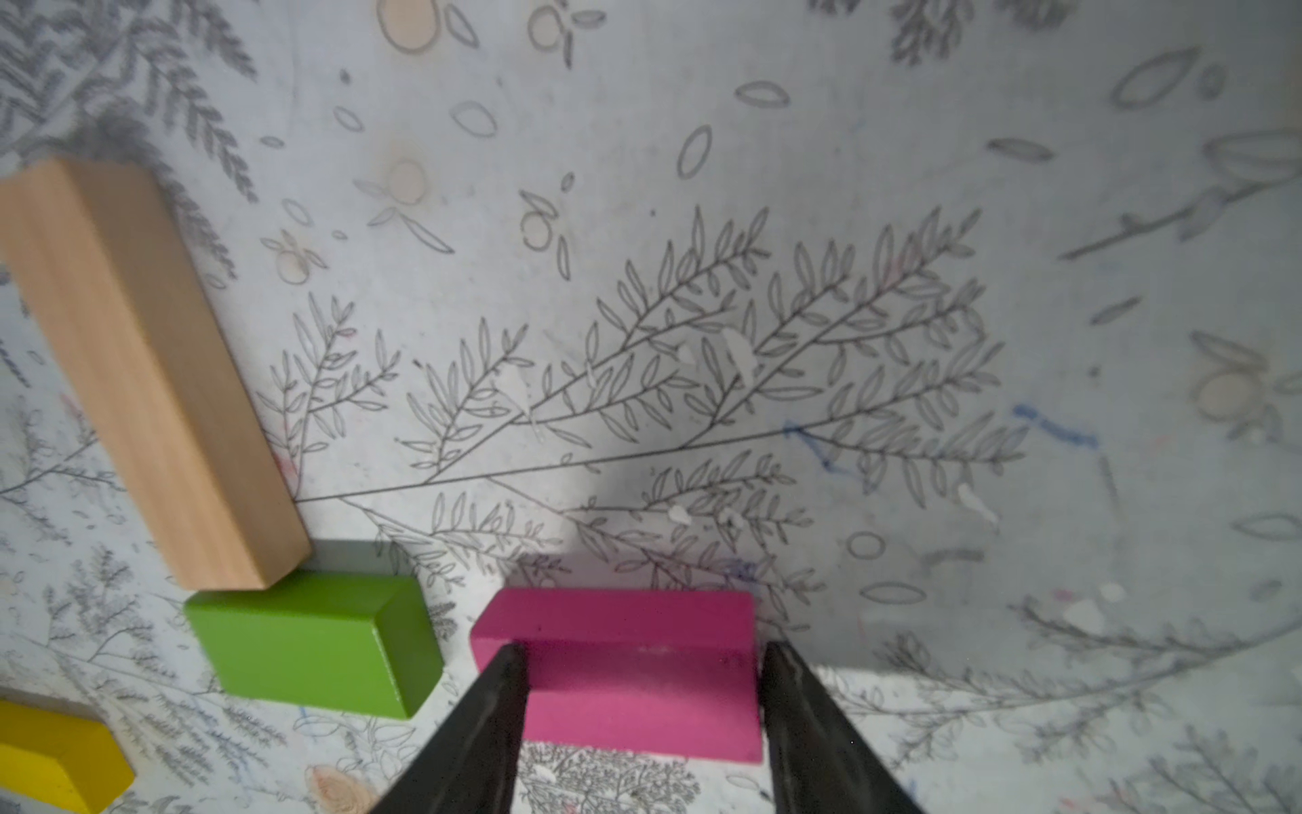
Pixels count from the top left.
Input: Give me the direct distance from the long yellow wooden block at [237, 518] to the pink block at [644, 671].
A) 3.9 in
B) 13.8 in
C) 26.2 in
D) 7.3 in
Output: A
Input: How long does the green block at [327, 640] measure from end to end?
A) 2.5 in
B) 0.5 in
C) 1.2 in
Output: A
Input: Need depth of the long yellow wooden block at [237, 518] from the camera.
A) 2.5 in
B) 4.1 in
C) 1.5 in
D) 6.8 in
Output: B
Input: From this vantage point, how far off is the pink block at [644, 671]?
A) 3.6 in
B) 1.8 in
C) 0.9 in
D) 0.4 in
Output: A
Input: How far away from the viewer does the green block at [327, 640] sit?
A) 2.7 in
B) 4.3 in
Output: B
